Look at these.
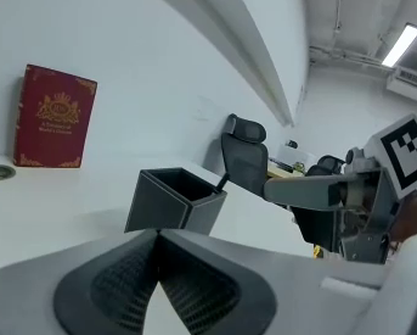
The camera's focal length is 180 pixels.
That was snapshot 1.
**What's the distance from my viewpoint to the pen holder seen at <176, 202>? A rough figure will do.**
19 cm

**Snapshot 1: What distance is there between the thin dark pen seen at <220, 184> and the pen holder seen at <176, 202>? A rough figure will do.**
8 cm

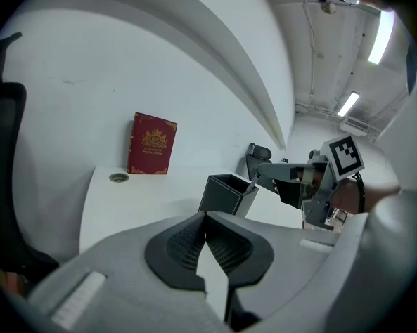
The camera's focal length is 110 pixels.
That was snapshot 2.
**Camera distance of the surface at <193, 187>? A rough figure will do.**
39 cm

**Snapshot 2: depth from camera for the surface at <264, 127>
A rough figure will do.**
132 cm

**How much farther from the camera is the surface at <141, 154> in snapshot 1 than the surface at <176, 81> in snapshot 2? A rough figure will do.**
29 cm

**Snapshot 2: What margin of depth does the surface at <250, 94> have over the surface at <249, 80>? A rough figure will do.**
18 cm

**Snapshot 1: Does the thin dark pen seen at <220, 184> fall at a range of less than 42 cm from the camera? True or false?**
True

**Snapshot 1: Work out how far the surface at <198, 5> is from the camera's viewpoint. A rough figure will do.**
58 cm

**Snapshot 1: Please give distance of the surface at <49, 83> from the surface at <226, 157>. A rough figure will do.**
93 cm

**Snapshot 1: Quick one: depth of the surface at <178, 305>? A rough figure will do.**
10 cm

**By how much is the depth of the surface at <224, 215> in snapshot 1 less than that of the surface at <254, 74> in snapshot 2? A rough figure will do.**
8 cm

